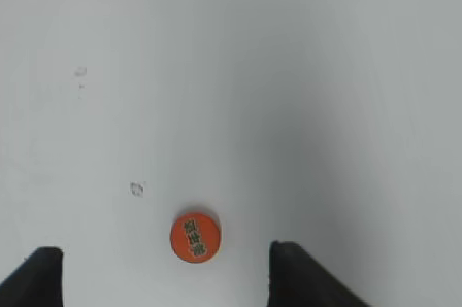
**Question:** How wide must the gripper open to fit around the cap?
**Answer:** 0.028 m

